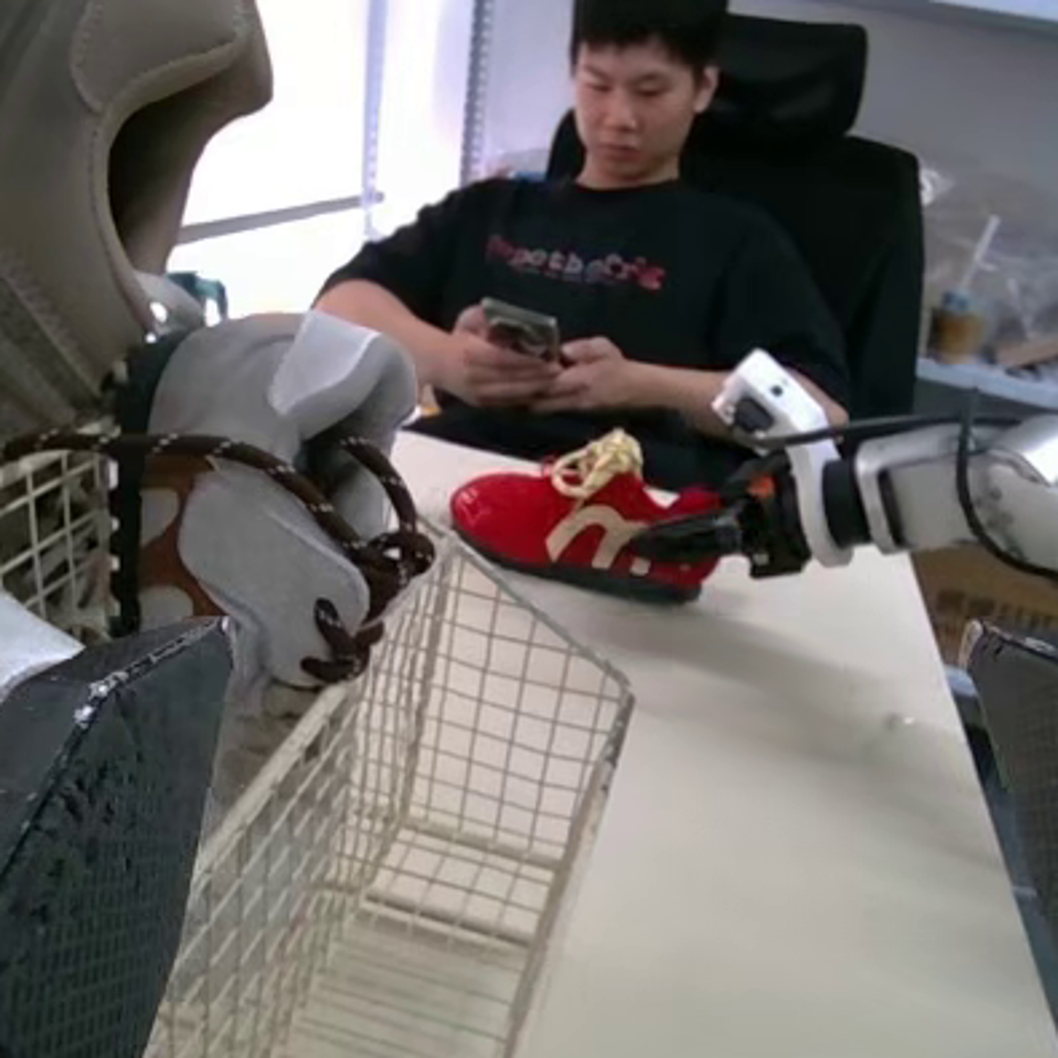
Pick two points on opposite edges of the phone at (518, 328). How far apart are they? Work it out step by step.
True size ≈ 7.7 cm
Endpoints: (485, 319), (559, 341)
Size in the image = √((559 - 485)² + (341 - 319)²) = 77 px
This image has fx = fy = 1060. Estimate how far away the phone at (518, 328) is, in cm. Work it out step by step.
Distance from the camera = focal length · true size / size in the image = 1060 · 7.7 / 77 = 106.0 cm
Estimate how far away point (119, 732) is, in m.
0.075
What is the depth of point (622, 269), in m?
1.250
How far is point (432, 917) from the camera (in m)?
0.375
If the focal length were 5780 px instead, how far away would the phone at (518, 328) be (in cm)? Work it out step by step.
Distance from the camera = focal length · true size / size in the image = 5780 · 7.7 / 77 = 578.0 cm
